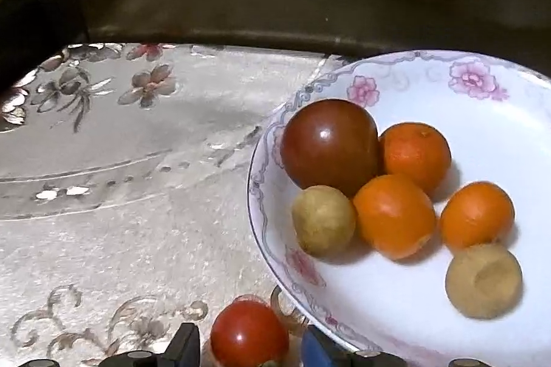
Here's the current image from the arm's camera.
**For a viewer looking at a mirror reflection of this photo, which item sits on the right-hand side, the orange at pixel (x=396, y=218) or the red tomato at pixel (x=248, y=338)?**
the red tomato

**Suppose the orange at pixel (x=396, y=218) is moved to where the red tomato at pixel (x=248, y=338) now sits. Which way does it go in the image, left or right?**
left

